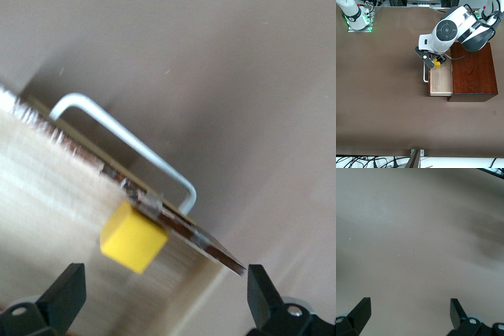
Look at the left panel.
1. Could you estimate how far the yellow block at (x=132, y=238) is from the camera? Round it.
Approximately 28 cm
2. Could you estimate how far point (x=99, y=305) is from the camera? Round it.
Approximately 37 cm
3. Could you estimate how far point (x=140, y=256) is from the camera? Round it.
Approximately 29 cm
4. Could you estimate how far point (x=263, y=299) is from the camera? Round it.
Approximately 11 cm
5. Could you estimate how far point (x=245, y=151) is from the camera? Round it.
Approximately 47 cm
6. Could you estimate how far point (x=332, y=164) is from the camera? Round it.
Approximately 51 cm
